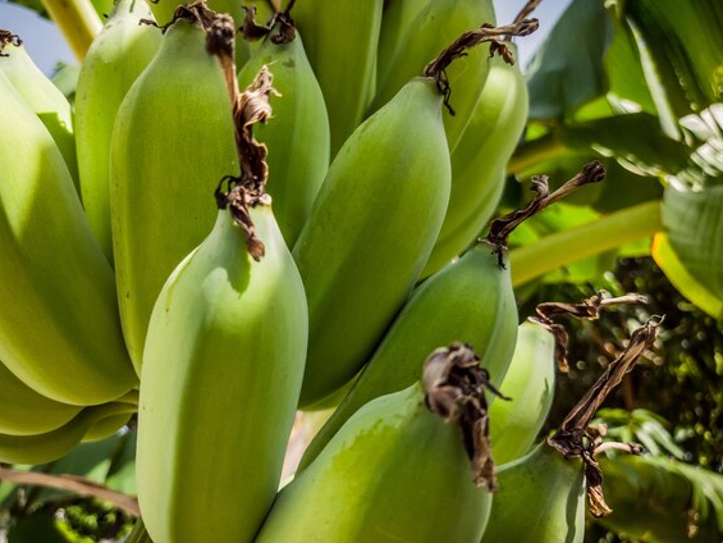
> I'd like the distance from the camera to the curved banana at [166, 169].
37.6 cm
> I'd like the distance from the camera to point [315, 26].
44.1 cm
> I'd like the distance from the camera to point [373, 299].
39.3 cm
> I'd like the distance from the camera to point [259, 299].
34.6 cm
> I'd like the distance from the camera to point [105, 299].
40.0 cm
